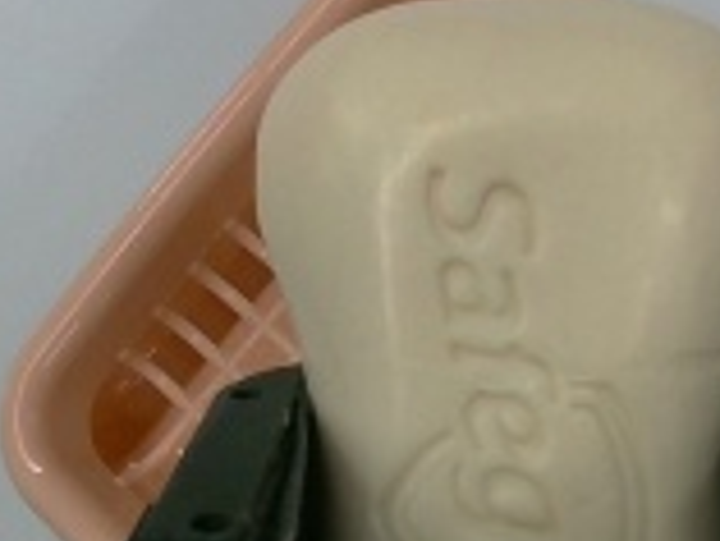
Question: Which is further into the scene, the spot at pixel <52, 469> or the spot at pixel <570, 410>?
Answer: The spot at pixel <52, 469>.

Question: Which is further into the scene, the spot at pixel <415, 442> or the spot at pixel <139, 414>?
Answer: The spot at pixel <139, 414>.

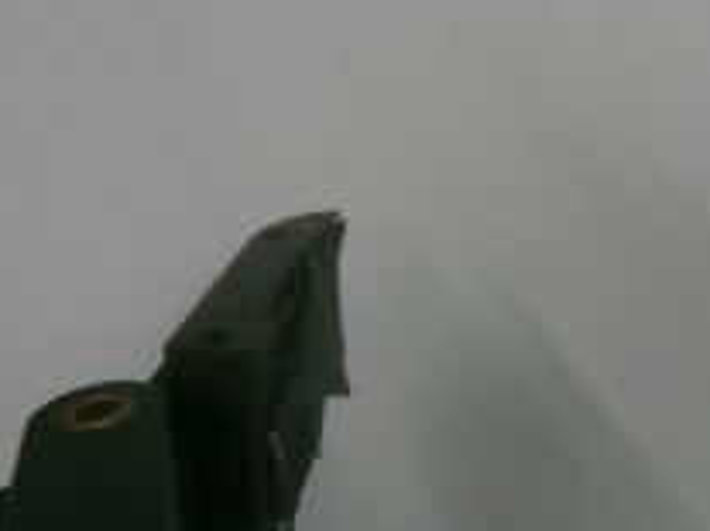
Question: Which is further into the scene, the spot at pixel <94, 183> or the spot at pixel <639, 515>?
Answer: The spot at pixel <94, 183>.

